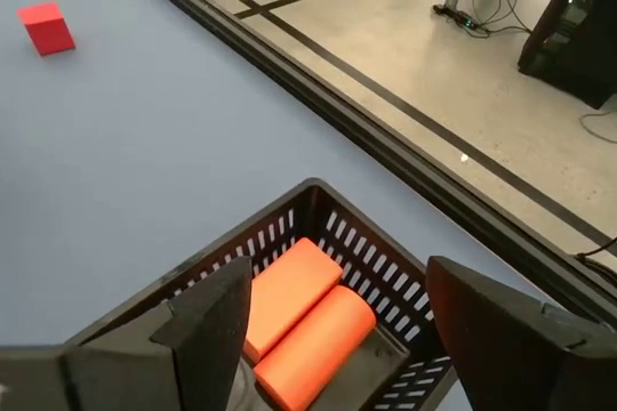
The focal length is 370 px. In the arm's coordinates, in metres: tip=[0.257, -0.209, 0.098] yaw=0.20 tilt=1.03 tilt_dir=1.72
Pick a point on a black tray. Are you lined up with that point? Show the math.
Black tray: at (313, 308)
Where the gripper would land if lowered straight down: (311, 353)
Gap right in the picture ≈ 0.002 m
Gap up in the picture ≈ 0.023 m
Picture right, in the arm's axes = (cos(yaw), sin(yaw)) = (cos(0.20), sin(0.20)) = (0.980, 0.199)
Picture up, in the arm's axes = (-sin(yaw), cos(yaw)) = (-0.199, 0.980)
Move = gap right × picture right + gap up × picture up = 0.002 × (0.980, 0.199) + 0.023 × (-0.199, 0.980) = (-0.003, 0.023) m
New position = tip + move = (0.257, -0.209) + (-0.003, 0.023) = (0.254, -0.186) m
Length of the move = √((-0.003)² + 0.023²) = 0.023 m
Lined up (within 0.02 m)? 0.023 ≥ 0.02, so no
